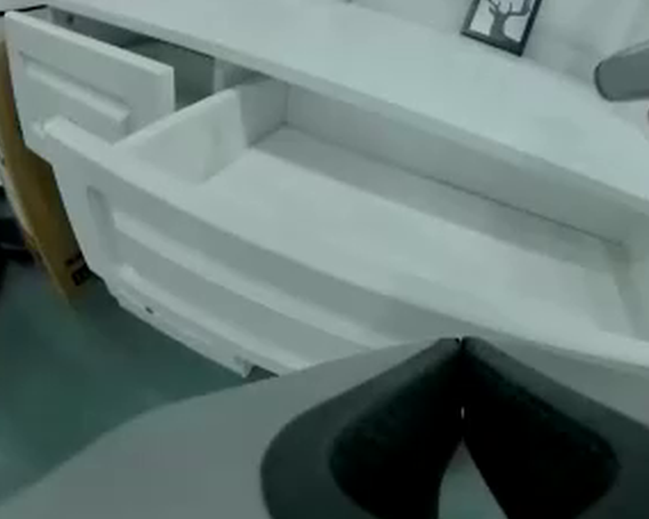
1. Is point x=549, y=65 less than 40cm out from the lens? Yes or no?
no
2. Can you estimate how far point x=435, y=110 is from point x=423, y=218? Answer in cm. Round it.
13cm
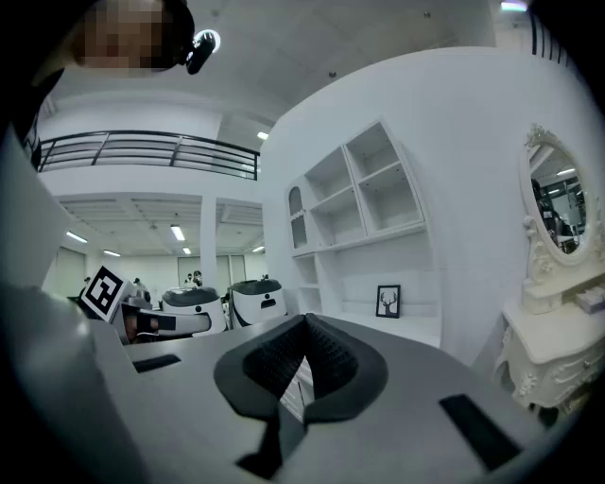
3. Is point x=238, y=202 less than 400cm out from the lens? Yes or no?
yes
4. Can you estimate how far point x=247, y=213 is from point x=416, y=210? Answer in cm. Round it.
315cm
